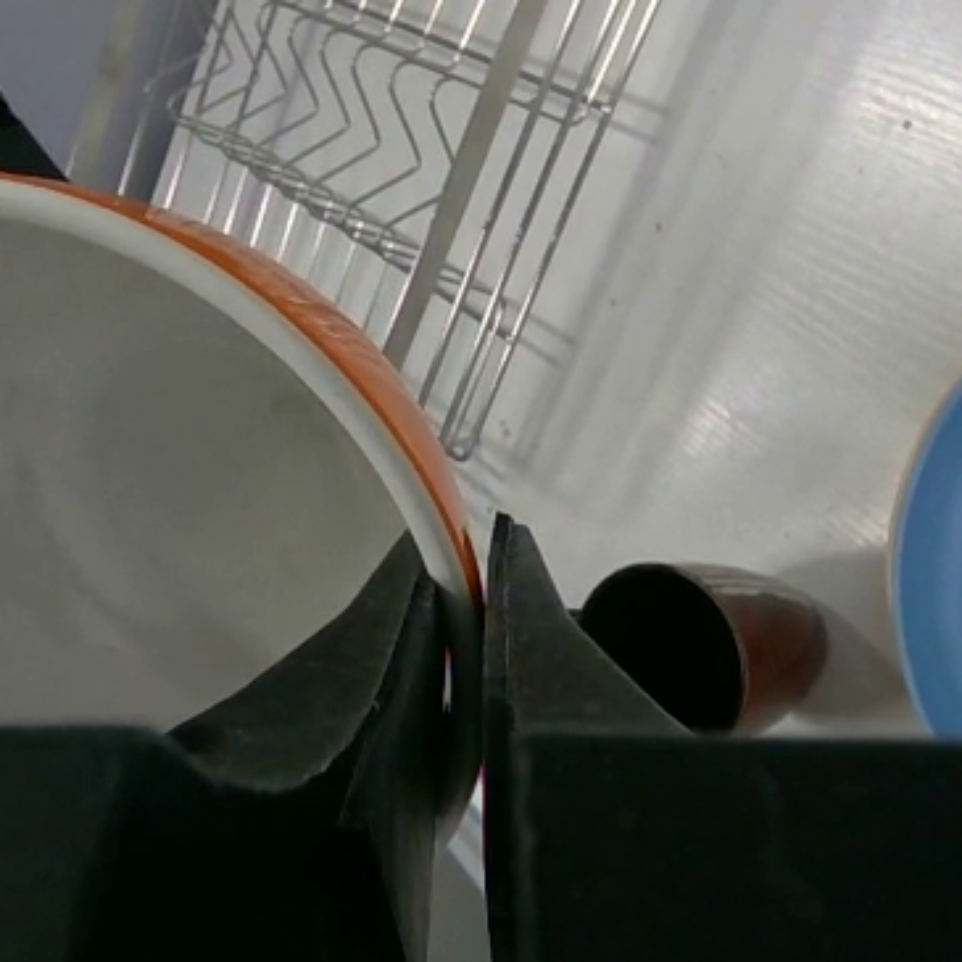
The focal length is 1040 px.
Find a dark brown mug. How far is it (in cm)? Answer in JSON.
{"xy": [747, 631], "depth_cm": 32.3}
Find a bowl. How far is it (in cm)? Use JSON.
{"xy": [9, 446], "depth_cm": 16.8}
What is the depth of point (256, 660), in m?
0.182
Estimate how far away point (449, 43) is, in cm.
53.9
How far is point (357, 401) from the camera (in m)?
0.117
